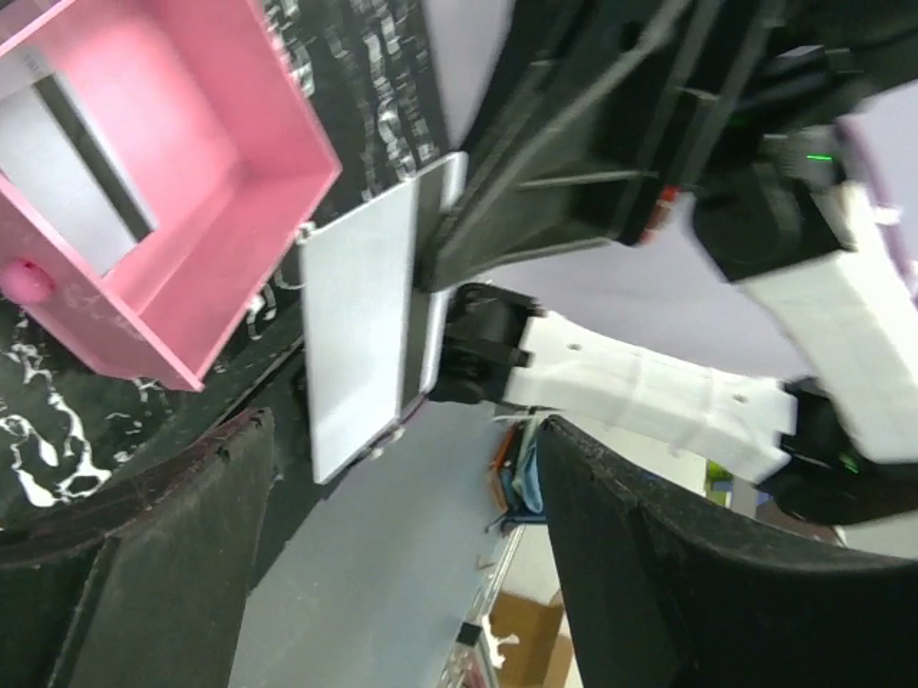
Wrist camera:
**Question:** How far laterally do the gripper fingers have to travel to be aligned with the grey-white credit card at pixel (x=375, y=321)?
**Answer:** 0.3in to the left

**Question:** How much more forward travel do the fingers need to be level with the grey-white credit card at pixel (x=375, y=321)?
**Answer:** approximately 0.9in

